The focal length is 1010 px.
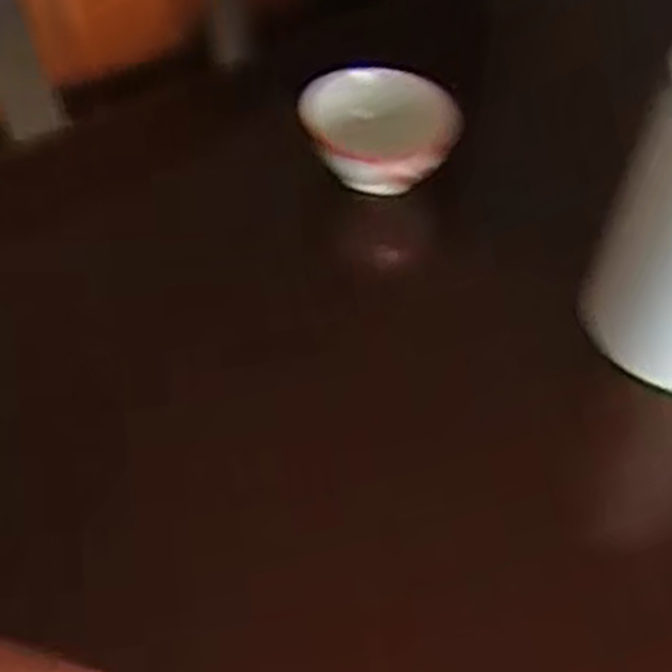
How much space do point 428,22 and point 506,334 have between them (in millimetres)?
493

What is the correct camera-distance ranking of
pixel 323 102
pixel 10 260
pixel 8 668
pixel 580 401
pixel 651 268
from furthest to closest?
1. pixel 10 260
2. pixel 580 401
3. pixel 323 102
4. pixel 651 268
5. pixel 8 668

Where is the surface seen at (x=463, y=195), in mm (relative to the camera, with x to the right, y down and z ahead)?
(200, -220, 1565)

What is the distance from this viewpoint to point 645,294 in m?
0.696

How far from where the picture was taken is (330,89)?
2.787ft

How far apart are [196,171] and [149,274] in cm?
13.1

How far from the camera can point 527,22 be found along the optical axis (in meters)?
1.290

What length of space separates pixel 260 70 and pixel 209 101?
0.066m

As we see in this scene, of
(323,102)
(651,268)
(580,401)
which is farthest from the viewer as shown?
(580,401)

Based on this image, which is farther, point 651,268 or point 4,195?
point 4,195

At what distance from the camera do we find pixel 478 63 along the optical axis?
136.4cm

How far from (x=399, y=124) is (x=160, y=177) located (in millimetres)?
313

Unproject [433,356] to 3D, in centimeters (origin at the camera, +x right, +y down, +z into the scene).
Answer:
(9.3, 1.9, 95.8)

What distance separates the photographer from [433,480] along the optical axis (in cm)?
102.1

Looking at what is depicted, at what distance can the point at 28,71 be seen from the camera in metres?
1.055

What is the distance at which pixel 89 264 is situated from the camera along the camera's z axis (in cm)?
108.2

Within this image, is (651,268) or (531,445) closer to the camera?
(651,268)

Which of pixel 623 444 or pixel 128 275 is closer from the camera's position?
pixel 623 444

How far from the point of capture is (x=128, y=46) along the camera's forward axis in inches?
47.53

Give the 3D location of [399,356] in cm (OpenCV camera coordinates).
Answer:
(6.0, 1.9, 95.8)

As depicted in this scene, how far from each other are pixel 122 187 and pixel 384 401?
359 mm

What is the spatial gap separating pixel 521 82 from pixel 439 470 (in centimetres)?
62.9

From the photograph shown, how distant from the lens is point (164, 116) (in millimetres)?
1002
